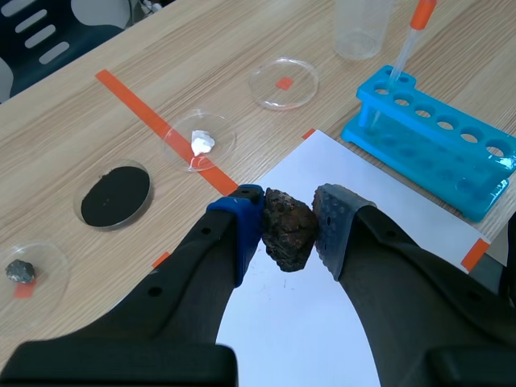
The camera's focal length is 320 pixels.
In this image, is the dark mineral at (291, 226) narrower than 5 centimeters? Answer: yes
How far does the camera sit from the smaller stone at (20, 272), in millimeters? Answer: ~303 millimeters
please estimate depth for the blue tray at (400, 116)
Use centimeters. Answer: ~28.7 centimeters
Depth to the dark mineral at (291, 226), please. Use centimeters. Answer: ~14.0 centimeters
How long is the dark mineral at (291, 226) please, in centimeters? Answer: ~3.5 centimeters
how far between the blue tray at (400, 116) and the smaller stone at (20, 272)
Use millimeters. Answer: ~388 millimeters
